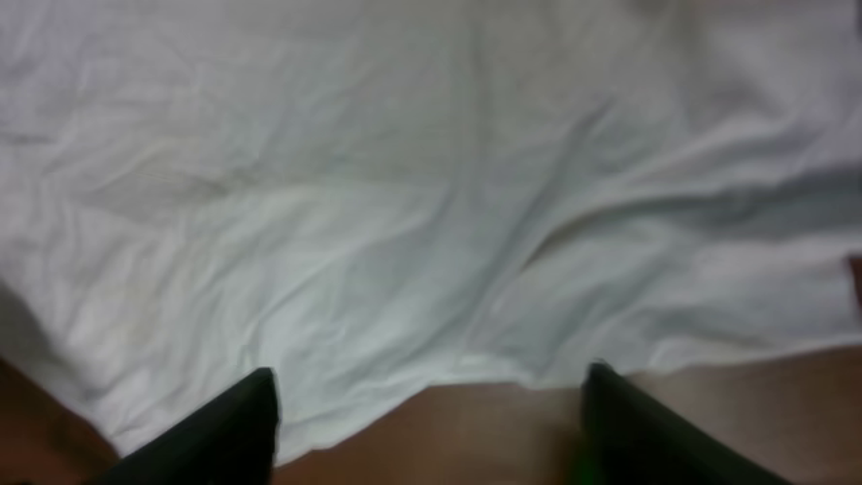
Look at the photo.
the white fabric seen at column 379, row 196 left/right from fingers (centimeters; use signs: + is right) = -2.9
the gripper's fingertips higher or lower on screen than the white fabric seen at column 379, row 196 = lower
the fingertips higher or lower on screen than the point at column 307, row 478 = higher
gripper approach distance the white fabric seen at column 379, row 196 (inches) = 6.8
